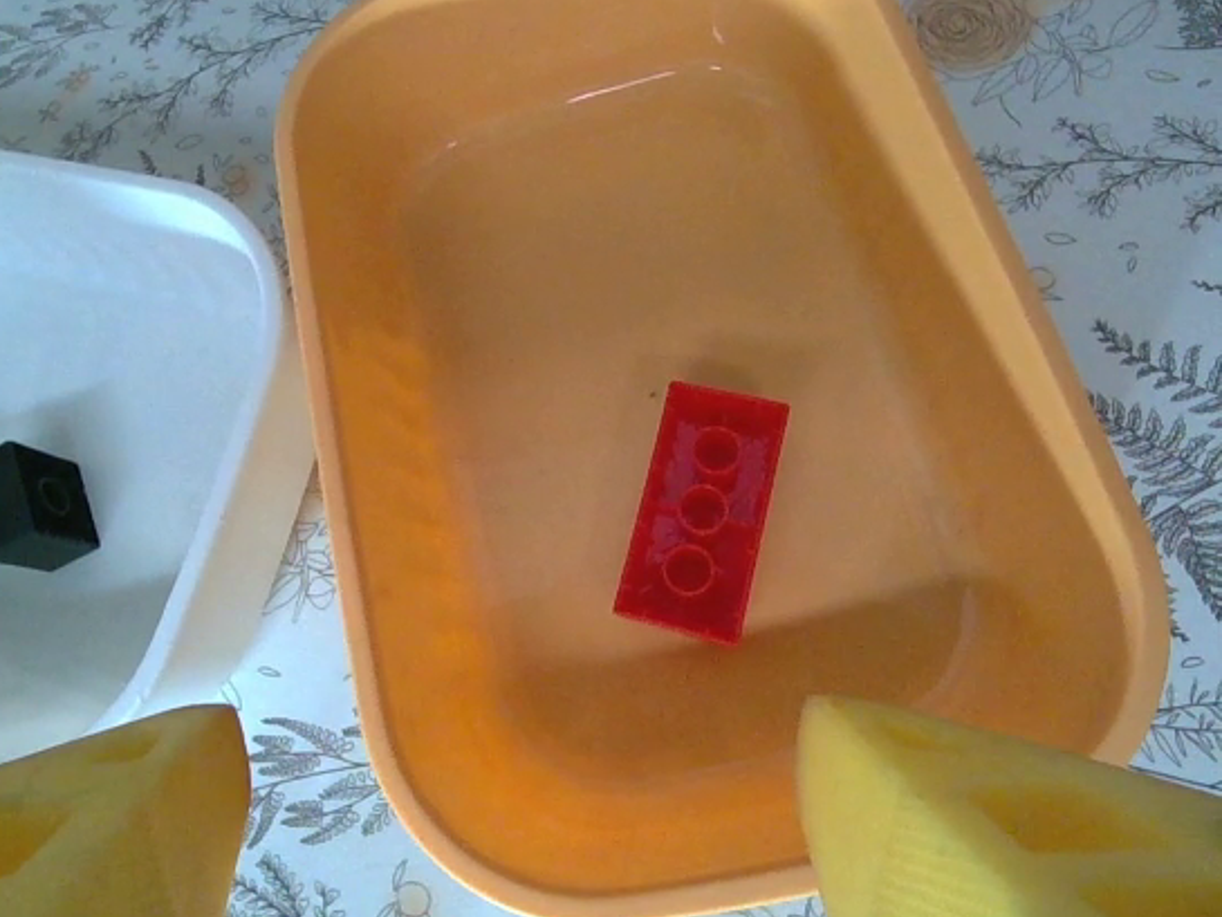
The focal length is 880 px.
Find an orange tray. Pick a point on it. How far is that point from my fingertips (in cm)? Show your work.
Where the fingertips would meet: at (522, 745), depth ≈ 9.3 cm
Orange tray: at (460, 214), depth ≈ 29.1 cm
Ahead = object depth − fingertip depth = 29.1 − 9.3 = 19.8 cm
Right of the fingertips ≈ -1.8 cm
Down from the fingertips ≈ -10.1 cm
Distance = √(ahead² + right² + down²) = √(19.8² + (-1.8)² + (-10.1)²) = 22.3 cm
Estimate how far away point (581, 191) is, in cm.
28.5
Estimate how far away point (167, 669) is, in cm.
20.4
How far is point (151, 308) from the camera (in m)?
0.306
